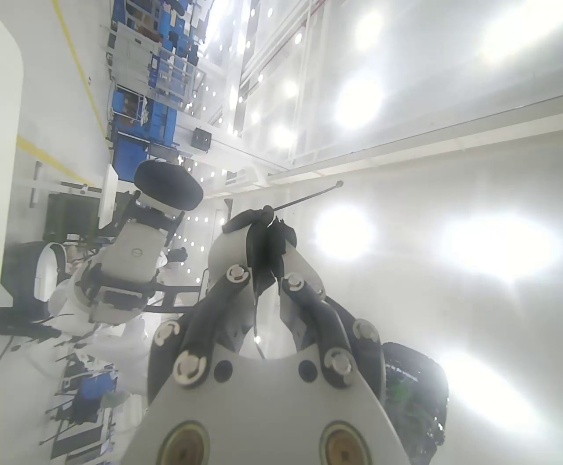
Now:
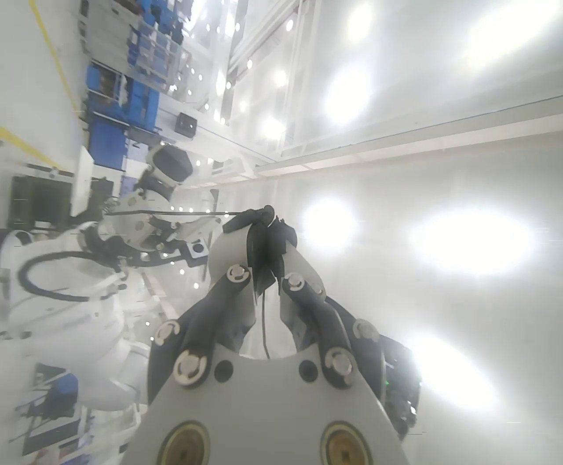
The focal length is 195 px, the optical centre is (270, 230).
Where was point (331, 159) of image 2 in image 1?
[344, 165]
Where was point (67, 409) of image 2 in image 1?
[91, 415]
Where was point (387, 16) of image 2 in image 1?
[396, 22]
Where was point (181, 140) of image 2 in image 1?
[197, 154]
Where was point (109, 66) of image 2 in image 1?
[132, 90]
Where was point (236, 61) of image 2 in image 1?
[247, 76]
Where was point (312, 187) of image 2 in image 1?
[325, 194]
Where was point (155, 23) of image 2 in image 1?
[173, 48]
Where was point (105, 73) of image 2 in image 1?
[128, 96]
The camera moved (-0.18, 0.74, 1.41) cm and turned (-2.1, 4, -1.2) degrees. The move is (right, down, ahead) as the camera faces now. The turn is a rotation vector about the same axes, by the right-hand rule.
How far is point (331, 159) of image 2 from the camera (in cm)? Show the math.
Match in image 1: (344, 165)
Lens distortion: small
With the camera's turn undone = (344, 165) rotated by (2.1, -4, 1.2) degrees = (331, 160)
Shift in y = 160 - 159 = 1 px, too small to triangulate
Depth ≈ 378.6 cm
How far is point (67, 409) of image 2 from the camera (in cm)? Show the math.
Match in image 1: (91, 415)
Lens distortion: small
With the camera's turn undone = (91, 415) rotated by (2.1, -4, 1.2) degrees = (67, 410)
Shift in y = 410 - 409 = 1 px, too small to triangulate
Depth ≈ 370.9 cm
